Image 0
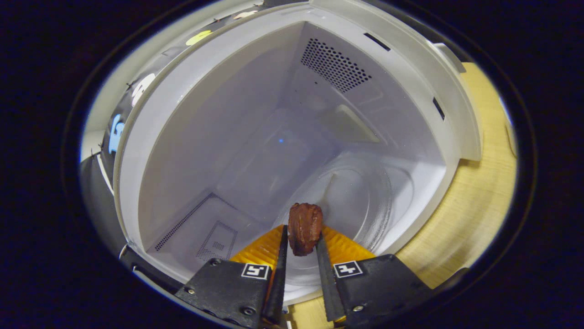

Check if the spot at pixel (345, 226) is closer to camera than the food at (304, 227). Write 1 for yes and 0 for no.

0

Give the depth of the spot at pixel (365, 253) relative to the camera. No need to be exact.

74 mm.

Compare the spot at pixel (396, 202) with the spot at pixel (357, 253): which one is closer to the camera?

The spot at pixel (357, 253).

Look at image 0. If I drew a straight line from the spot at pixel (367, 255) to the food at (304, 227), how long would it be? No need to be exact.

58 mm.

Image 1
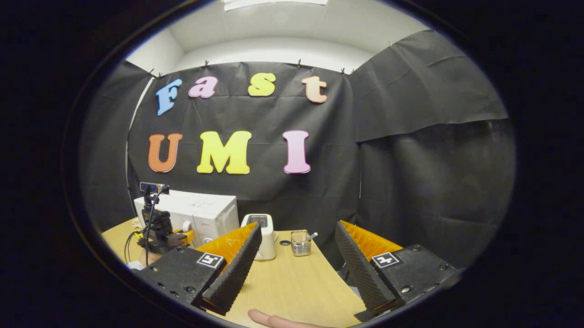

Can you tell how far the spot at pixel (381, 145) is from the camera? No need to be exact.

707 mm.

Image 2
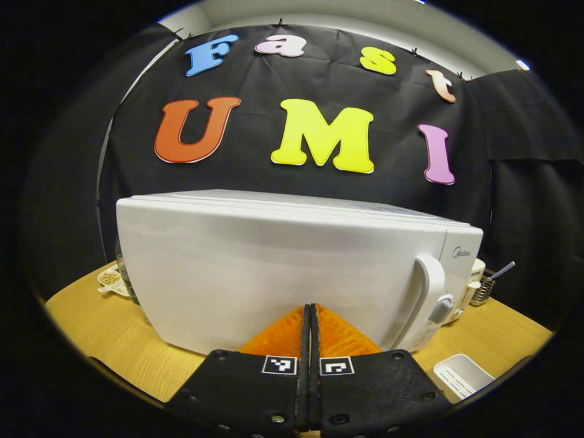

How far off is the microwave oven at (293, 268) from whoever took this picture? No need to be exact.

134 mm.

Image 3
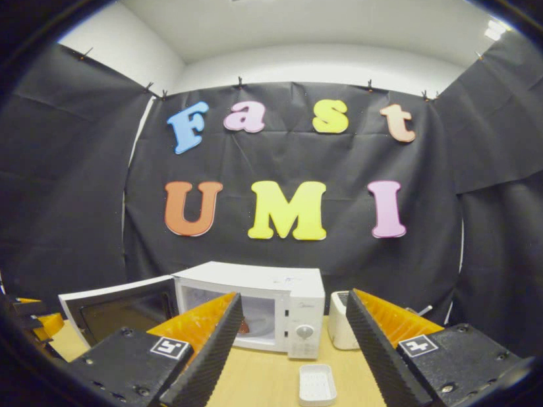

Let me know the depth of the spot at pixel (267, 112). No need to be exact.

1098 mm.

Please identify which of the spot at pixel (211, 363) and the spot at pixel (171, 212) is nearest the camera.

The spot at pixel (211, 363).

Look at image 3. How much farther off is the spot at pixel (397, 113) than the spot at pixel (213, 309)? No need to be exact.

853 mm.

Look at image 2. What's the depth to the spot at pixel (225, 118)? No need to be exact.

553 mm.

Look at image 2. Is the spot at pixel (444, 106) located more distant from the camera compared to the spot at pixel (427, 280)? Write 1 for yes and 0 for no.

1

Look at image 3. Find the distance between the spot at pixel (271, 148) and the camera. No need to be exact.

1046 mm.

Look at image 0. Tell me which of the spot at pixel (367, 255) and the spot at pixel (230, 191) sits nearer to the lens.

The spot at pixel (367, 255).

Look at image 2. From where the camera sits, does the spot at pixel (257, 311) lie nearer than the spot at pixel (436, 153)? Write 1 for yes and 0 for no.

1

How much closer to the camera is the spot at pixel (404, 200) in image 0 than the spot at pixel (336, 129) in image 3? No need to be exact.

908 mm.

